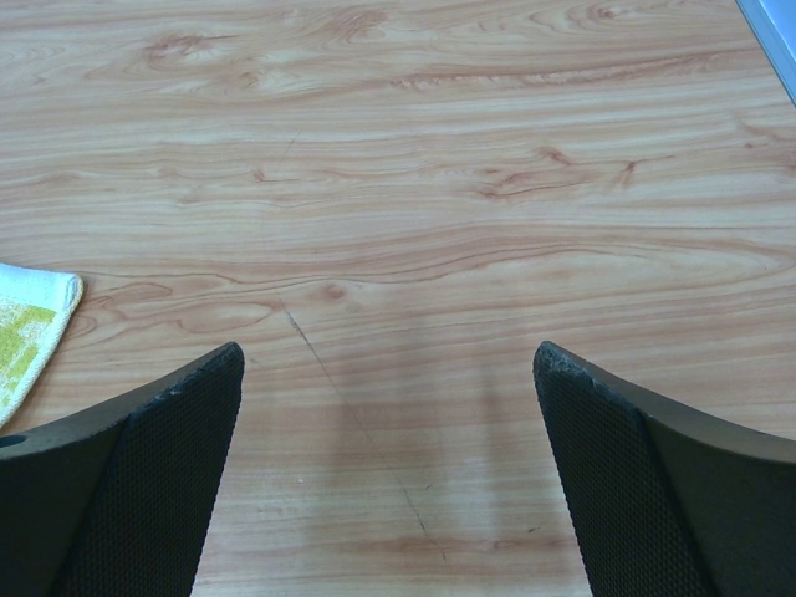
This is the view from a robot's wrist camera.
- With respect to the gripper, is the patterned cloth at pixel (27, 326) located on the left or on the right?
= left
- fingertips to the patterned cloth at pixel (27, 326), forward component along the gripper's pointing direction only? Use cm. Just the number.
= 5.2
